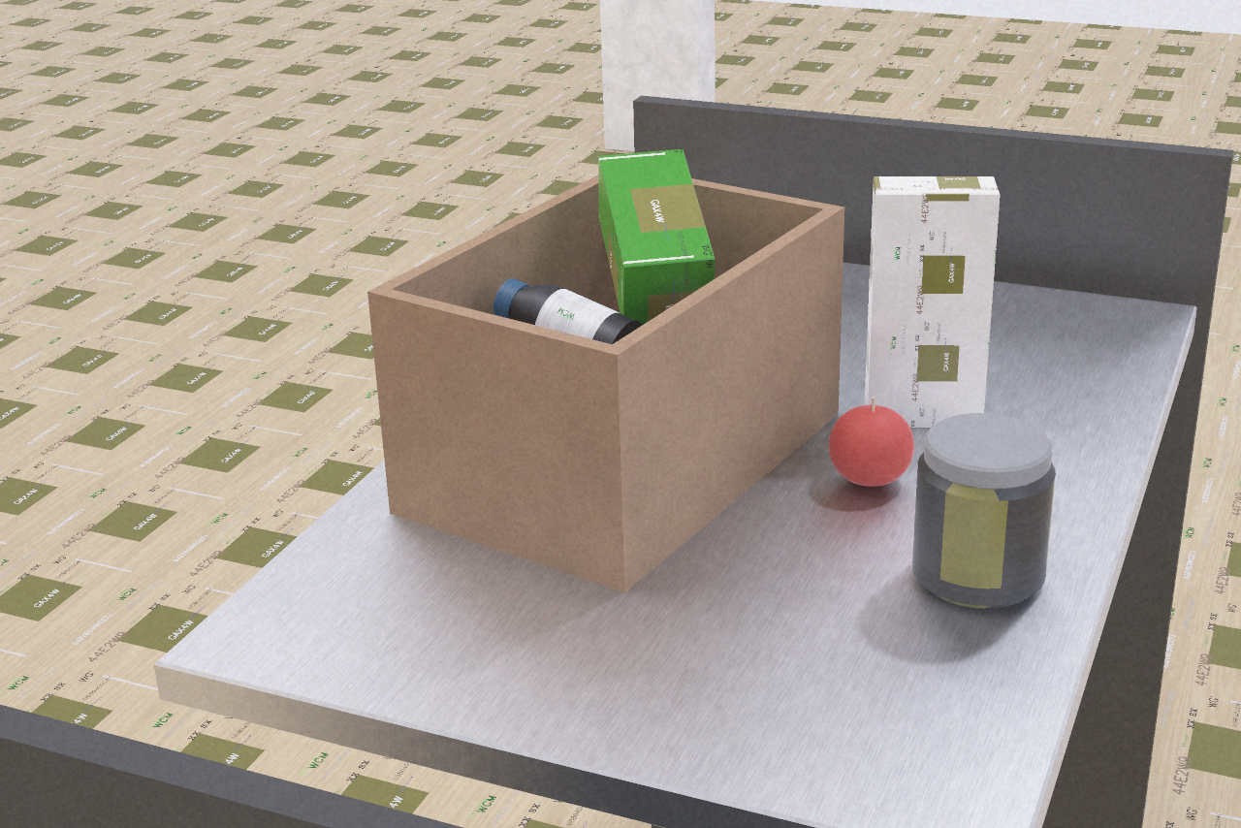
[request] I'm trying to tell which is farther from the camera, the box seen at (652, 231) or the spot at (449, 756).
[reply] The box seen at (652, 231)
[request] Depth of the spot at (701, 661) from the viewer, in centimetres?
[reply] Around 106.0 centimetres
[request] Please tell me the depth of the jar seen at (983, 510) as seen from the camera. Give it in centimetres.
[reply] Around 106.5 centimetres
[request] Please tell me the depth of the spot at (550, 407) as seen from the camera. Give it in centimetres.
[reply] Around 110.4 centimetres
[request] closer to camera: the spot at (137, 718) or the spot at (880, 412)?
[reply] The spot at (880, 412)
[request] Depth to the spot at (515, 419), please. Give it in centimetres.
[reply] Around 112.6 centimetres
